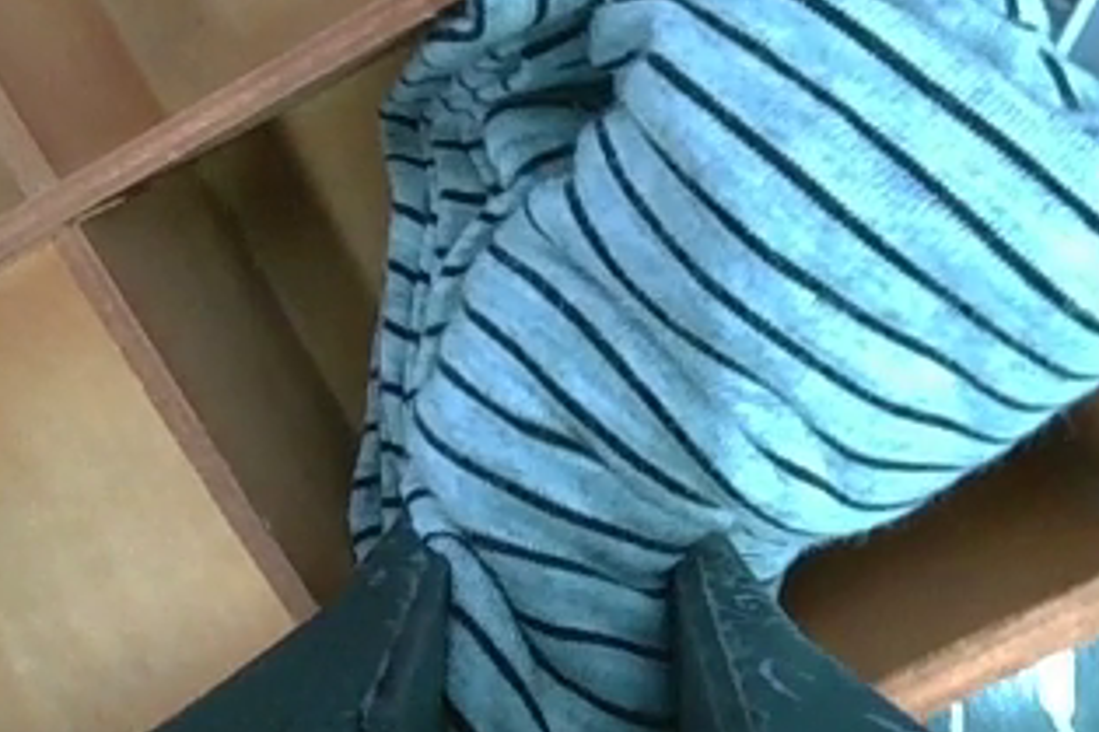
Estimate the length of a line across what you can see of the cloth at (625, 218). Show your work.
True size ≈ 6.5 cm
Opposite edges: (442, 17), (897, 518)
Apparent size = √((897 − 442)² + (518 − 17)²) = 677 px
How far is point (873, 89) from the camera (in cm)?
11.6
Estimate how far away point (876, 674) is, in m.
0.145
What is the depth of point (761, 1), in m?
0.119
